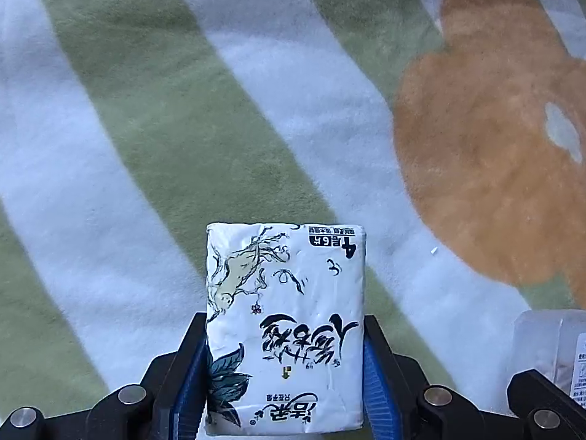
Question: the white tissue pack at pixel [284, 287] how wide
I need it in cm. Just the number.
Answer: 4

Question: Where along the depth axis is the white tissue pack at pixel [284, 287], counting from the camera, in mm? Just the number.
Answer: 100

